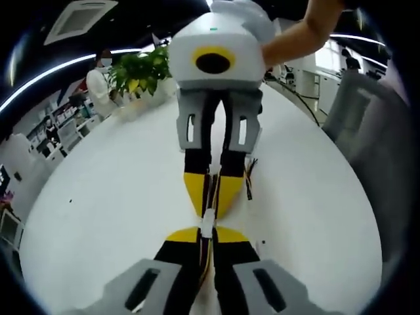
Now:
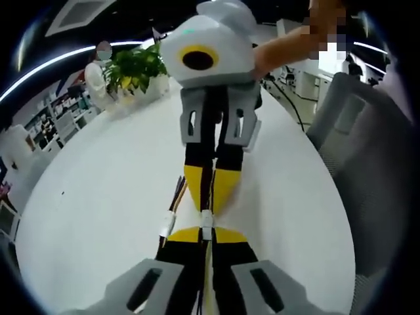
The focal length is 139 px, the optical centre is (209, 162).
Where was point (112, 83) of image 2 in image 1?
[117, 87]
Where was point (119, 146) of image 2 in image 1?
[132, 149]
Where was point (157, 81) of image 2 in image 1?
[165, 84]
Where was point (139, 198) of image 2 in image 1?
[166, 202]
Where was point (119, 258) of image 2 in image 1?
hidden
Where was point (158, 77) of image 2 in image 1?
[165, 79]
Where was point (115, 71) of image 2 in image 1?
[120, 75]
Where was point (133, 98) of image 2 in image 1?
[140, 101]
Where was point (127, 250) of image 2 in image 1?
hidden
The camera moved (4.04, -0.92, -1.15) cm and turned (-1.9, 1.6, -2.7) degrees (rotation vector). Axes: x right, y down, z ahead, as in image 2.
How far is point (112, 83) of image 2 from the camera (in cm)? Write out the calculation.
Match in image 1: (117, 87)
Lens distortion: too large to triangulate
Estimated depth ≈ 49.2 cm
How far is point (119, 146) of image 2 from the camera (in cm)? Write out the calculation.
Match in image 1: (132, 149)
Lens distortion: too large to triangulate
Estimated depth ≈ 31.4 cm
